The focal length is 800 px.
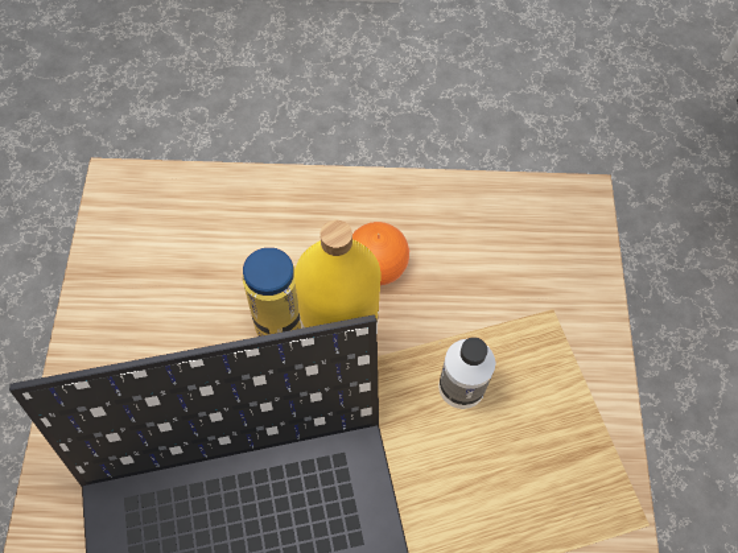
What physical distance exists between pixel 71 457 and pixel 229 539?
19.7 centimetres

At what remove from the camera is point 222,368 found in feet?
2.637

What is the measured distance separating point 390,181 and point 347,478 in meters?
0.441

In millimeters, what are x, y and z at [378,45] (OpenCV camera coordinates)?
(27, -692, 2440)

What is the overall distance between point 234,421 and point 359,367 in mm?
158

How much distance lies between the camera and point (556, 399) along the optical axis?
100.1cm

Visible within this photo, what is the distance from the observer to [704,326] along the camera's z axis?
200.5cm

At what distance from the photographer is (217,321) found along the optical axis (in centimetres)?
104.7

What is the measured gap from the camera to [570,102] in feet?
7.700

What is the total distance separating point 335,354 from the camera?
2.717 ft

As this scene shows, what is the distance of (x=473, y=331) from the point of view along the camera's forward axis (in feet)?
3.426

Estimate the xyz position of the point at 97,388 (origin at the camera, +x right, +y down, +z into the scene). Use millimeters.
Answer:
(-268, 111, 783)

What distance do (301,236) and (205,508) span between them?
0.392 meters

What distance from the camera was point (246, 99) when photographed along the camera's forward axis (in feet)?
7.647

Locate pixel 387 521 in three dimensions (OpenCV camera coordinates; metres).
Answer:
(0.021, 0.284, 0.912)

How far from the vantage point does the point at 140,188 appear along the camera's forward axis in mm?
1147

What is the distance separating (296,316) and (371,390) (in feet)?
0.491
